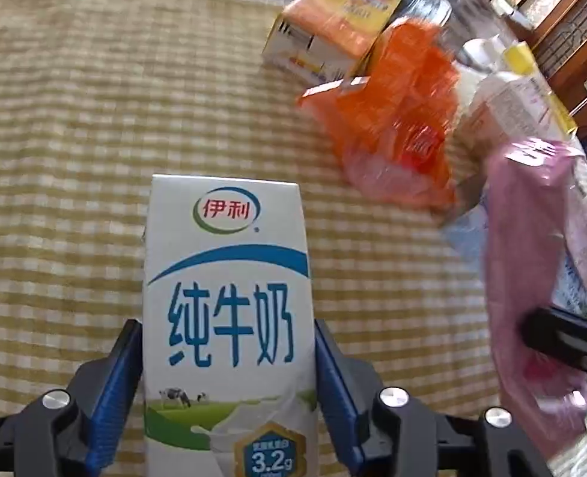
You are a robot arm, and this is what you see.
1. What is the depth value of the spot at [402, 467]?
0.059 m.
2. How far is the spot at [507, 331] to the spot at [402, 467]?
0.111 m.
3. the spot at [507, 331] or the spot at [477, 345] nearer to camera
The spot at [507, 331].
